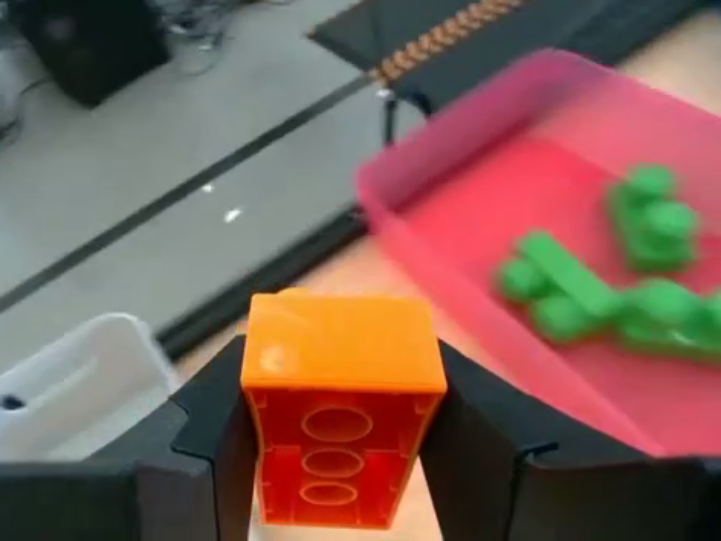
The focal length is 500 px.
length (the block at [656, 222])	6.5 centimeters
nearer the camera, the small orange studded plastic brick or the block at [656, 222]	the small orange studded plastic brick
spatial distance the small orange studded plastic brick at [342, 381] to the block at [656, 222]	30.1 centimeters
